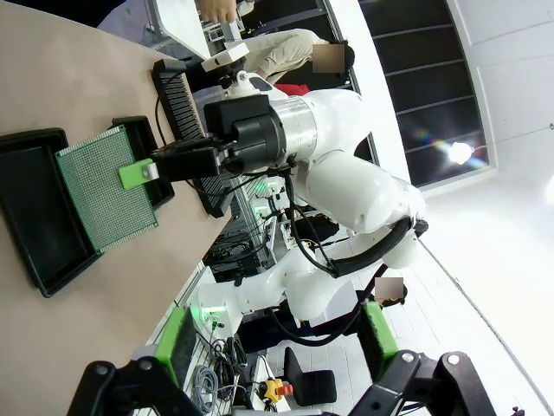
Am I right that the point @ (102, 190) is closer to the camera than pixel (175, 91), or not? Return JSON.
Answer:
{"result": true}
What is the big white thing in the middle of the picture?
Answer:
A robot arm
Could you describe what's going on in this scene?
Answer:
The view is turned sideways, and a white robot arm reaches over a tan tabletop, with its gripper at a green perforated board resting on black trays. Behind it are cables, a keyboard and a couple of people with their faces covered by plain blocks. Another gripper's dark and green fingers show at the bottom edge.
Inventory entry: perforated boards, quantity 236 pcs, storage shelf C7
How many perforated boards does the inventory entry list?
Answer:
236 pcs
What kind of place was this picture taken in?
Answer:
It looks like an indoor robotics lab or workshop with white walls and dark windows.
